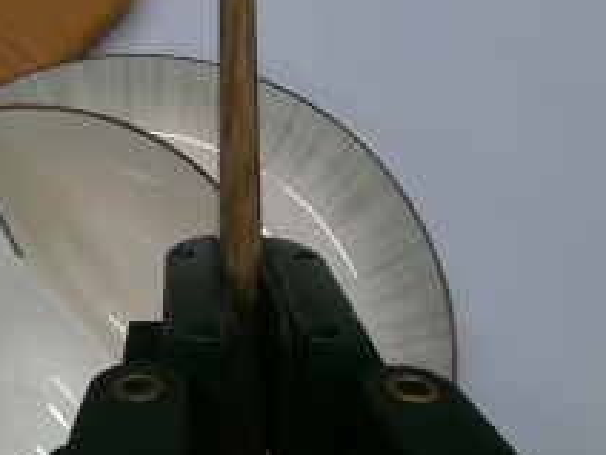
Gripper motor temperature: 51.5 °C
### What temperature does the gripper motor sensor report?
The gripper motor temperature is 51.5 °C.

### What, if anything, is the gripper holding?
The gripper is holding a thin brown wooden-looking stick.

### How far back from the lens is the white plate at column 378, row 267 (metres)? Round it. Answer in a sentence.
From where the picture was taken, the white plate at column 378, row 267 is about 0.20 m away.

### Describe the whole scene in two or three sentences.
A dark gripper holds a thin brown stick upright in the picture, over pale dishes stacked on one another. The largest dish has a grey streaked rim with a dark edge, and it rests on a plain pale surface. Part of an orange-brown wooden object shows in the top left corner.

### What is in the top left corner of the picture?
An orange-brown wooden object with a rounded edge

